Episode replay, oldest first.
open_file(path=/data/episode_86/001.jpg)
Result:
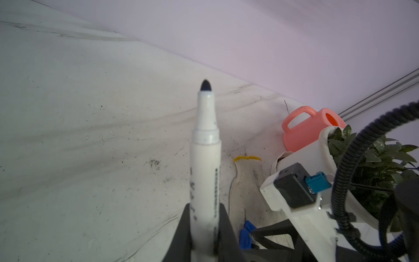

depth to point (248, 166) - 0.328 meters
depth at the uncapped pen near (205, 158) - 0.058 meters
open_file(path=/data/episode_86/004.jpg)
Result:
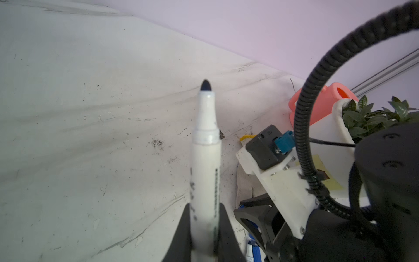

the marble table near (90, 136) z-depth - 0.220 meters
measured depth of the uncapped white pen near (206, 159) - 0.058 meters
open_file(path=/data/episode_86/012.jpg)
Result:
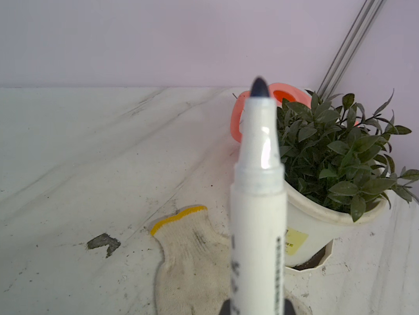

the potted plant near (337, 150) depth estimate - 0.217 meters
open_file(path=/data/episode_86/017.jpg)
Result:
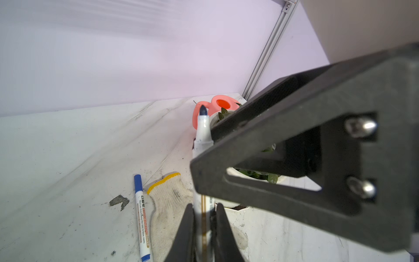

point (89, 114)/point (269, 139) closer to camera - point (269, 139)
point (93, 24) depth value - 0.304 meters
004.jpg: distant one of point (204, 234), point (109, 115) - point (109, 115)
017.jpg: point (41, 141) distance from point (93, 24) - 0.251 meters
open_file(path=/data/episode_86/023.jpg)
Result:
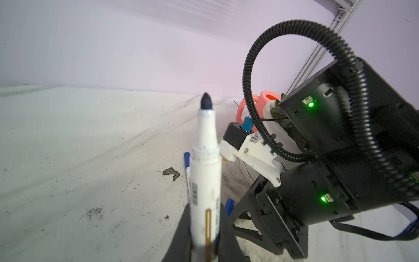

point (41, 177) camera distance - 0.215 meters
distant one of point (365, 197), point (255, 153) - point (255, 153)
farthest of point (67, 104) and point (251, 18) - point (251, 18)
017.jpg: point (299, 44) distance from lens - 0.545 meters
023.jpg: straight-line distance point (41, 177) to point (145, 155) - 0.145 meters
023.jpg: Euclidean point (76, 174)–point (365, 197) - 0.345 meters
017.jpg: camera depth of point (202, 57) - 0.494 meters
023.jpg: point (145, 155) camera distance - 0.293 meters
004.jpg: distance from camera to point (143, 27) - 0.360 meters
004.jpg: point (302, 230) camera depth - 0.135 meters
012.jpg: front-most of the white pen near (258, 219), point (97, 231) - the white pen near (258, 219)
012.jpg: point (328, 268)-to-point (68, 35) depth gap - 0.079 meters
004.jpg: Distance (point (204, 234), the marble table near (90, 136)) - 0.235 meters
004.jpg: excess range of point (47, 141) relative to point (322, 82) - 0.114 meters
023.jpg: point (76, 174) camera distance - 0.232 meters
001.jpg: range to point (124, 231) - 0.206 meters
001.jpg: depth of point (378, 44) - 0.412 meters
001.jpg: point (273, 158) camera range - 0.386 meters
